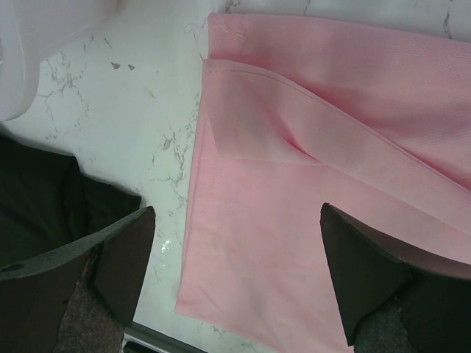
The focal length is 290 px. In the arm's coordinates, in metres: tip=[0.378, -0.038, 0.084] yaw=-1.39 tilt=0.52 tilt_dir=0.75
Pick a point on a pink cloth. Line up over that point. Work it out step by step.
Pink cloth: at (347, 115)
Where the gripper would land: (266, 162)
Error right in the picture: about 0.050 m
Error up in the picture: about 0.039 m
Picture right, in the arm's axes = (cos(yaw), sin(yaw)) = (cos(-1.39), sin(-1.39)) = (0.180, -0.984)
Picture up, in the arm's axes = (-sin(yaw), cos(yaw)) = (0.984, 0.180)
Move = error right * picture right + error up * picture up = 0.050 * (0.180, -0.984) + 0.039 * (0.984, 0.180) = (0.047, -0.042) m
Target = tip + move = (0.378, -0.038) + (0.047, -0.042) = (0.425, -0.080) m
Length of the move = sqrt(0.047^2 + (-0.042)^2) = 0.063 m
Lined up already (within 0.02 m)? 0.063 >= 0.02, so no
